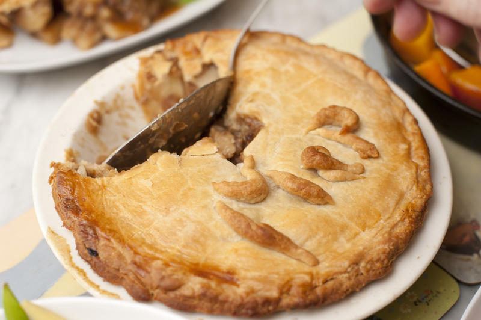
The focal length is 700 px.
The pastry leaf shape @ <263, 234> and the point at <275, 165> are 2.2 inches apart.
The camera is separated from the pastry leaf shape @ <263, 234> by 15.3 inches.
The point at <422, 151> is at a depth of 17.7 inches.
The image puts the point at <275, 165> at a depth of 16.9 inches.
Of the point at <317, 88> and the point at <303, 246>, the camera is closer to the point at <303, 246>.
